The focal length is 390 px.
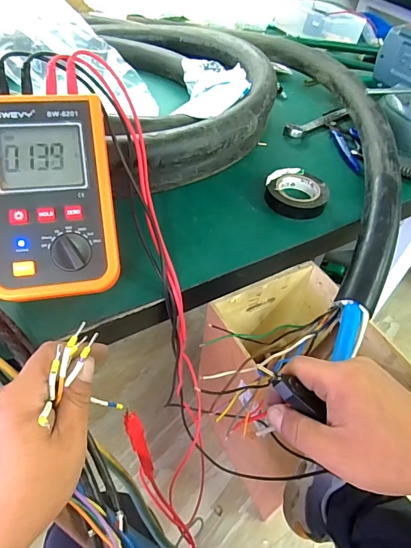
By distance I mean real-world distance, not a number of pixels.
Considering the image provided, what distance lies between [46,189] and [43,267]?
0.06m

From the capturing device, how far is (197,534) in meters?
0.95

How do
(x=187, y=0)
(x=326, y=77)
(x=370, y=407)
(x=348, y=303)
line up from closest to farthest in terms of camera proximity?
(x=370, y=407) < (x=348, y=303) < (x=326, y=77) < (x=187, y=0)

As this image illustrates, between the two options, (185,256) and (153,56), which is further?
(153,56)

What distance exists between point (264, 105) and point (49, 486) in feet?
1.46

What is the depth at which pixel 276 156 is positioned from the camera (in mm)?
543

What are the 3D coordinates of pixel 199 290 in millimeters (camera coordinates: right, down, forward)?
(-5, 16, 379)

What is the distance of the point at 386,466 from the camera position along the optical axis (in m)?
0.23

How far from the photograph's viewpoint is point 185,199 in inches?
18.03

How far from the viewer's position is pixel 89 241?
0.30 meters

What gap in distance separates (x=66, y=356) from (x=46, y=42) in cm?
51.8

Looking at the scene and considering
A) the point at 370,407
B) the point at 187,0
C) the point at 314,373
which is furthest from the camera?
the point at 187,0

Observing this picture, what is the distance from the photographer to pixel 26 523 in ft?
0.71

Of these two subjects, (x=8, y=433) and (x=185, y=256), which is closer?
(x=8, y=433)

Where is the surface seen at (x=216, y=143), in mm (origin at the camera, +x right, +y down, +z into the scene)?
(12, -141, 424)

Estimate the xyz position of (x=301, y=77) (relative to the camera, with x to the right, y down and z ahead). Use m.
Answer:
(0.177, -0.364, 0.724)

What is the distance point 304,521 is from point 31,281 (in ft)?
1.75

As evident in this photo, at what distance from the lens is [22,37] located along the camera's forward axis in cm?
54.4

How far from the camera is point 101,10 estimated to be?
75.9 cm

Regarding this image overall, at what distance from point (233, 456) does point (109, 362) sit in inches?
18.30

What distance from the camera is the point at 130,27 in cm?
70.2

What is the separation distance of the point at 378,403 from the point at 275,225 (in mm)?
246

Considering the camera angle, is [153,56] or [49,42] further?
[153,56]
